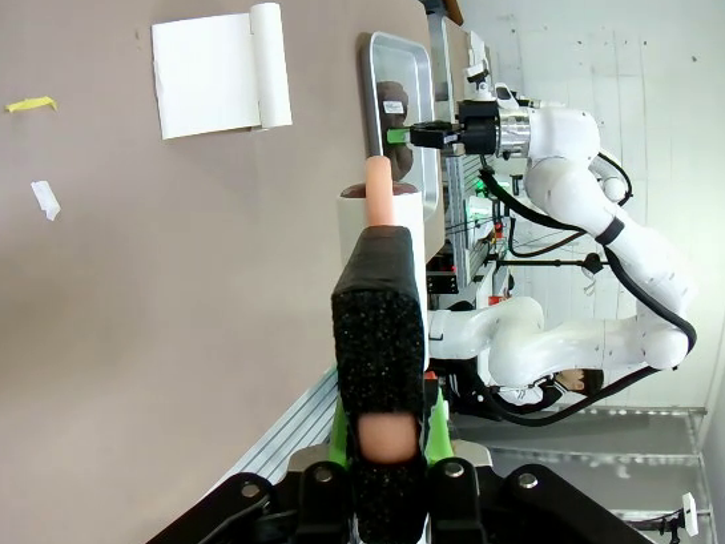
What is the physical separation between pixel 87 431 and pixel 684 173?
3.867 m

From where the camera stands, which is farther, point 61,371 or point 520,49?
point 520,49

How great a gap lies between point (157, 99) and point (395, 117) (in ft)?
1.551

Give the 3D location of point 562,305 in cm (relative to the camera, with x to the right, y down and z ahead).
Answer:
(164.1, 27.8, 374.4)

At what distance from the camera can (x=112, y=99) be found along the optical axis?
32.3 centimetres

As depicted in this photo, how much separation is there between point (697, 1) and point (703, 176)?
131.7 centimetres

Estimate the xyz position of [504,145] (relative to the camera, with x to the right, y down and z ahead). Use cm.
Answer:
(22.7, -20.0, 72.8)

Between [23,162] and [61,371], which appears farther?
[61,371]

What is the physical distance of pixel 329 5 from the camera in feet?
2.048

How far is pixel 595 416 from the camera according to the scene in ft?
12.516

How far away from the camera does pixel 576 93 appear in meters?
3.184

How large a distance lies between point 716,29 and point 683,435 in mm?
3342

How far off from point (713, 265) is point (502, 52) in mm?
2360

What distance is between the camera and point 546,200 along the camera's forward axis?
0.700 meters

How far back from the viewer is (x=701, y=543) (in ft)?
8.579

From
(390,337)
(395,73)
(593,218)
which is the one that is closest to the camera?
(390,337)

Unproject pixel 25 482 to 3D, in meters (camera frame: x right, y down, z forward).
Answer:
(-0.234, 0.149, 0.256)

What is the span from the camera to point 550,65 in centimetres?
319.1

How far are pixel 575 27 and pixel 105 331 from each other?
3688 mm

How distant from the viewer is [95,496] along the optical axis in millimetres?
312

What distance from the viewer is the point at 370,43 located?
0.701m

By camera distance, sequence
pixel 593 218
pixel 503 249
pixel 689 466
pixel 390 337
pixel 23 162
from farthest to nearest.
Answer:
pixel 689 466, pixel 503 249, pixel 593 218, pixel 23 162, pixel 390 337

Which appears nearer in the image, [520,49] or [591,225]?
[591,225]
